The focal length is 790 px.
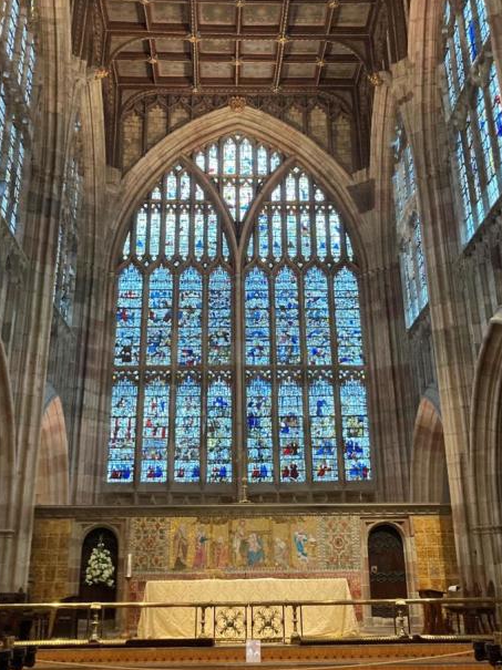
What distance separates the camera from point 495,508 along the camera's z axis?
17115 millimetres

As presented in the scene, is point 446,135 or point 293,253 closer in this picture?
point 446,135

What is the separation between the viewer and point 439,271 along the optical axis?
19283 mm

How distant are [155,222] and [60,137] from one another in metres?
8.89

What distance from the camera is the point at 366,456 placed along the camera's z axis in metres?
25.8

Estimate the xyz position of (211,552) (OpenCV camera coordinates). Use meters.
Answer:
(-0.94, 5.08, 18.87)

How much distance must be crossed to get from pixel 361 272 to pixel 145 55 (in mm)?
10798

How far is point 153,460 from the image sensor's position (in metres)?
25.6

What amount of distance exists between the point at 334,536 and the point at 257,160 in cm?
1554

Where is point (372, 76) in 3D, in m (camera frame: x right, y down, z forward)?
(4.00, -8.46, 25.34)

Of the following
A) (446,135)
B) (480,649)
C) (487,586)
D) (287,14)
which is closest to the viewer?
(480,649)

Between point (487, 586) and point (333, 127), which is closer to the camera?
point (487, 586)

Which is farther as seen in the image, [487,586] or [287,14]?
[287,14]

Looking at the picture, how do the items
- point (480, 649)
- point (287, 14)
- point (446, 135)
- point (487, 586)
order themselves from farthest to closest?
point (287, 14) > point (446, 135) > point (487, 586) > point (480, 649)

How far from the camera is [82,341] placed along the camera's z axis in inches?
989

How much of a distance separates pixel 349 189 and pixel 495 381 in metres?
12.8

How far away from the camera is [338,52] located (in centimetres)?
2734

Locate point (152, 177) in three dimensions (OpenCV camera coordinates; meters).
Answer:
(-3.60, -5.74, 28.45)

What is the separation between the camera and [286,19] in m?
25.2

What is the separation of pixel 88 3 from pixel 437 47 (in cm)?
1009

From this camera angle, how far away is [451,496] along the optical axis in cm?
1821

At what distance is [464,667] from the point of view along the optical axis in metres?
9.55

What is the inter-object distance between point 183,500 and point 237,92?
48.3 feet
